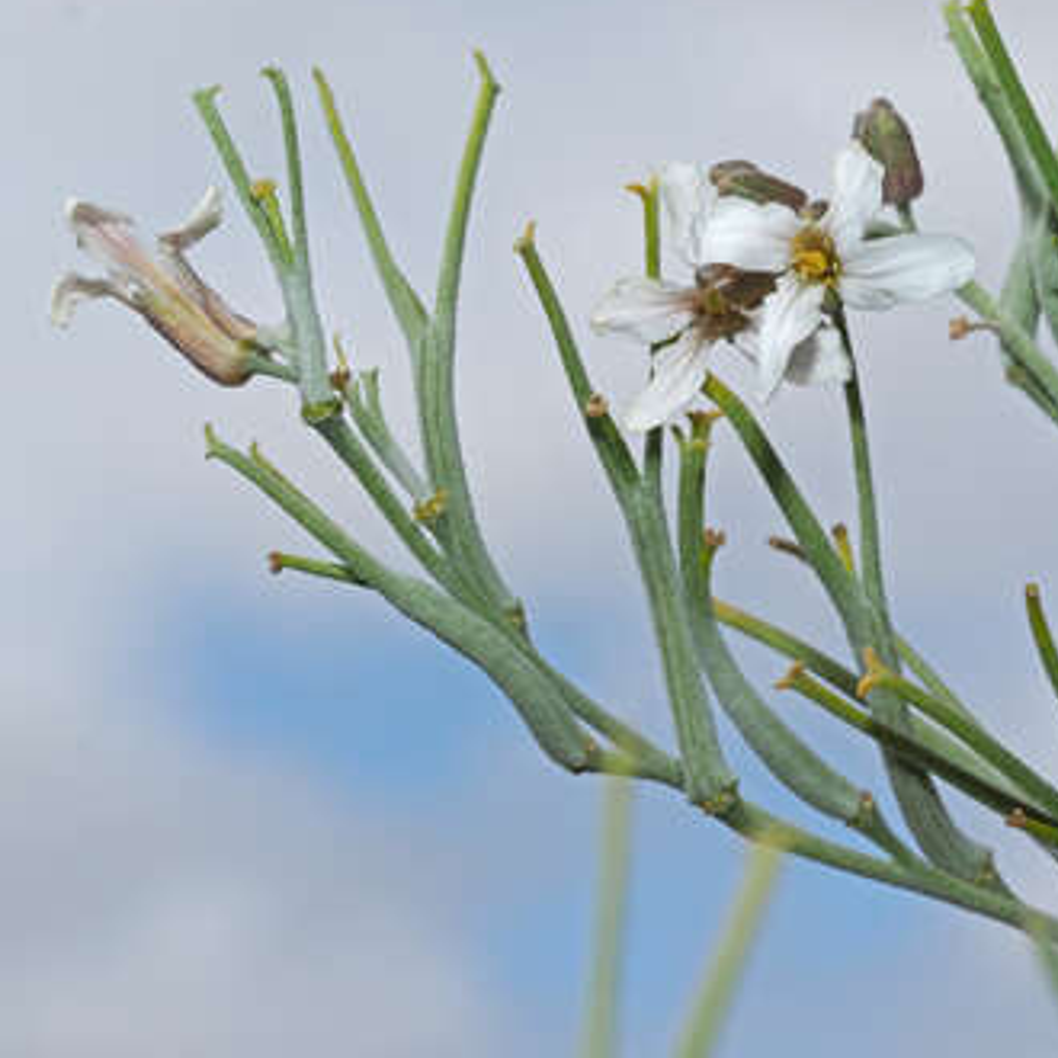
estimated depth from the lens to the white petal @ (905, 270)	17.2 cm
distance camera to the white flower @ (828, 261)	17.3 cm
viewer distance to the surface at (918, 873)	16.5 cm
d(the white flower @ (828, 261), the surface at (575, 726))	3.2 cm
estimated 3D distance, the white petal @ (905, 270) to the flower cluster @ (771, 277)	1.0 cm
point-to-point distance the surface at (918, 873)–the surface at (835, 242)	3.8 cm
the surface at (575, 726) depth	16.7 cm
